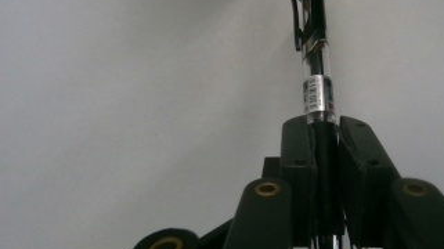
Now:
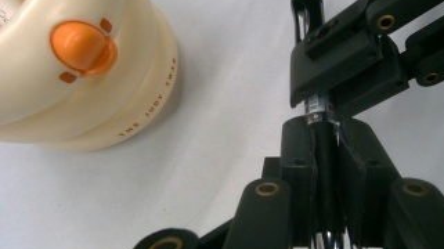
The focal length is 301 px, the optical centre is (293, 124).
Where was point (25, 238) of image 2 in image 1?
[74, 38]
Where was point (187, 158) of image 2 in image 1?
[252, 3]
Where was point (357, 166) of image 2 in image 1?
on the gripper
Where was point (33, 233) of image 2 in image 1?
[83, 35]
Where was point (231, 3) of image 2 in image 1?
out of view
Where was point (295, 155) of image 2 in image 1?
on the gripper
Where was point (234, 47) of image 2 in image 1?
out of view
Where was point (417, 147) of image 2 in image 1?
out of view
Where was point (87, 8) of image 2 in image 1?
out of view
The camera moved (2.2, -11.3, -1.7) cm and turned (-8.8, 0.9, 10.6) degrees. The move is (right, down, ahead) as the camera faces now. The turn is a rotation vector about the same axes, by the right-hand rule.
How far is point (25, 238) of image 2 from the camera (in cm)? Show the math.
Same point in image 1: (74, 38)
Lens distortion: small
With the camera's turn undone = (74, 38) rotated by (8.8, -0.9, -10.6) degrees = (39, 30)
Parallax in y = 30 - 238 = -208 px
Pixels from centre = 30 - 124 = -94 px
Depth = (focal length * move down - pixels from centre * move ahead) / parallax = (301 * (-11.3) - (-94) * (-1.7)) / (-208) = (-3401.3 - 159.8) / (-208) = -3561.1 / (-208) = 17.1 cm
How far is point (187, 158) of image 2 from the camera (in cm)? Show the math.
Same point in image 1: (252, 3)
Lens distortion: small
With the camera's turn undone = (252, 3) rotated by (8.8, -0.9, -10.6) degrees = (216, -44)
Parallax in y = -44 - 158 = -202 px
Pixels from centre = -44 - 124 = -168 px
Depth = (focal length * move down - pixels from centre * move ahead) / parallax = (301 * (-11.3) - (-168) * (-1.7)) / (-202) = (-3401.3 - 285.6) / (-202) = -3686.9 / (-202) = 18.3 cm
